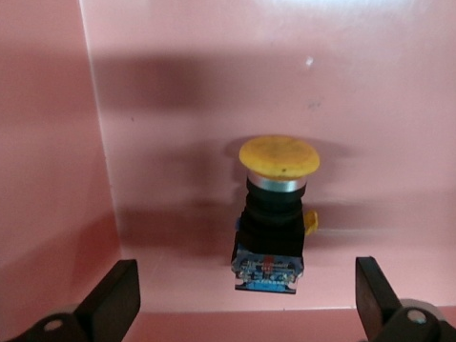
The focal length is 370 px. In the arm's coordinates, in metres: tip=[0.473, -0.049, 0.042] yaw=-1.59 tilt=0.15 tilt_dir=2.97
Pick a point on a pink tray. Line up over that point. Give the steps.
Pink tray: pixel (42, 142)
Where the gripper would land: (251, 241)
Error right in the image ≈ -0.087 m
Error up in the image ≈ 0.056 m
Image right, in the arm's axes = (cos(yaw), sin(yaw)) = (cos(-1.59), sin(-1.59)) = (-0.019, -1.000)
Image up, in the arm's axes = (-sin(yaw), cos(yaw)) = (1.000, -0.019)
Move = error right × image right + error up × image up = -0.087 × (-0.019, -1.000) + 0.056 × (1.000, -0.019) = (0.058, 0.086) m
Target = tip + move = (0.473, -0.049) + (0.058, 0.086) = (0.531, 0.037) m
Distance to move = √(0.058² + 0.086²) = 0.104 m
Lined up to begin with (within 0.02 m)? 0.104 ≥ 0.02, so no
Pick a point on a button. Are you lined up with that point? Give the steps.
Button: pixel (275, 211)
Where the gripper would land: (251, 241)
Error right in the image ≈ 0.013 m
Error up in the image ≈ 0.015 m
Image right, in the arm's axes = (cos(yaw), sin(yaw)) = (cos(-1.59), sin(-1.59)) = (-0.019, -1.000)
Image up, in the arm's axes = (-sin(yaw), cos(yaw)) = (1.000, -0.019)
Move = error right × image right + error up × image up = 0.013 × (-0.019, -1.000) + 0.015 × (1.000, -0.019) = (0.015, -0.013) m
Target = tip + move = (0.473, -0.049) + (0.015, -0.013) = (0.488, -0.062) m
Distance to move = √(0.015² + (-0.013)²) = 0.01985 m
Lined up (within 0.02 m)? 0.01985 < 0.02, so yes
